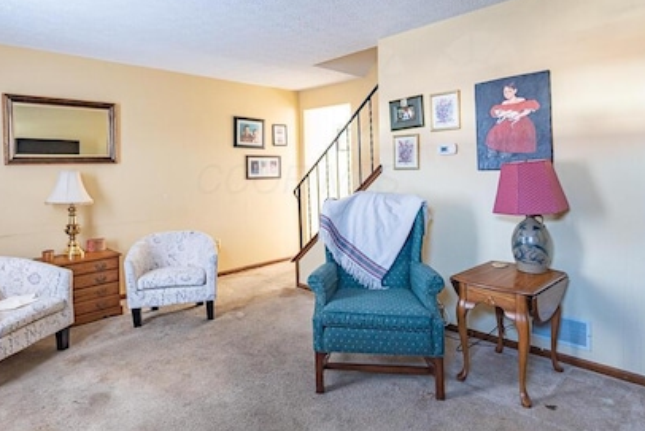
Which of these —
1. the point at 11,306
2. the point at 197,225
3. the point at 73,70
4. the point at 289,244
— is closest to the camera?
the point at 11,306

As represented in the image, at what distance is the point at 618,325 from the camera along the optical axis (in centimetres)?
267

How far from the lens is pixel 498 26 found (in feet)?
9.62

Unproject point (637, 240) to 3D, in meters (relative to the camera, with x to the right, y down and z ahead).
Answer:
(1.79, 0.13, 2.54)

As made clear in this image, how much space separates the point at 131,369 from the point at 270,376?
3.04 feet

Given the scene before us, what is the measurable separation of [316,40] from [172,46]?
1.31 m

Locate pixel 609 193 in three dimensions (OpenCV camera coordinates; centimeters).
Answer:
(170, -15, 261)

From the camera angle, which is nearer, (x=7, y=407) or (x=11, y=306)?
(x=7, y=407)

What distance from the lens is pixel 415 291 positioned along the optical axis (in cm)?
276

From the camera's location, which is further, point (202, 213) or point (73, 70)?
point (202, 213)

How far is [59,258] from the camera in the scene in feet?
11.8

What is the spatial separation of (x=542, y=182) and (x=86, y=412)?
9.14 feet

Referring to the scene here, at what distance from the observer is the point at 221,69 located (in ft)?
14.6

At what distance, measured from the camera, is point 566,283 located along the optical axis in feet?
8.93

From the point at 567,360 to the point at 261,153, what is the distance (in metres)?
3.96

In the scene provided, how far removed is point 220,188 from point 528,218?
140 inches

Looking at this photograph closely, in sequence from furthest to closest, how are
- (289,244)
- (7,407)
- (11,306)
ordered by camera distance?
(289,244) → (11,306) → (7,407)

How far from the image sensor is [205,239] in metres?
3.89

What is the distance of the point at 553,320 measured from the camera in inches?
109

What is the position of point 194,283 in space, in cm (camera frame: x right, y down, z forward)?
(-110, 57, 358)

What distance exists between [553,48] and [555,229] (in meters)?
1.17

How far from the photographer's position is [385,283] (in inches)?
116

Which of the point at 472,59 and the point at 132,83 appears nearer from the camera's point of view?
the point at 472,59
